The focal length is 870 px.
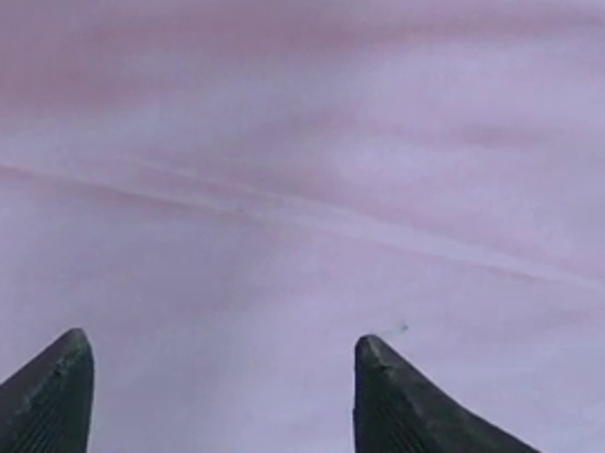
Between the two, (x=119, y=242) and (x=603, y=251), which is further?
(x=603, y=251)

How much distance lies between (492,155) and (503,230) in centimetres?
2.6

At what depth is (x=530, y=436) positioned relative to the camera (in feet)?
1.029

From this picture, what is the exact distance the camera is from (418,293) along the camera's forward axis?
268mm

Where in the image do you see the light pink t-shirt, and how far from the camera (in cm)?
(170, 30), 20.7 cm

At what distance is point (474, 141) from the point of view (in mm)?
252

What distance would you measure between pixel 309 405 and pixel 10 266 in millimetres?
104

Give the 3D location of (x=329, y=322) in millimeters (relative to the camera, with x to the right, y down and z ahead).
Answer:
(7, 29, 260)

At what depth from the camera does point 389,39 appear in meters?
0.229

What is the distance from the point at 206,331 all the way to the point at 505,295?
3.85 inches

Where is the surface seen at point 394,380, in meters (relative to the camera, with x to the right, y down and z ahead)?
(0.012, 0.021, 0.120)

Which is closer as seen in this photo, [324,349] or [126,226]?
[126,226]

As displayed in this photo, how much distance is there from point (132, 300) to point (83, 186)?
0.119 ft

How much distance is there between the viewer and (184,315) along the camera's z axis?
0.241 meters

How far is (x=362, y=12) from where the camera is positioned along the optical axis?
0.731ft

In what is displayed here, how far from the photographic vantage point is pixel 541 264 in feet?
0.921

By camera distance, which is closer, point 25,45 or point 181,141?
point 25,45

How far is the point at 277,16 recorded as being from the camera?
215 millimetres
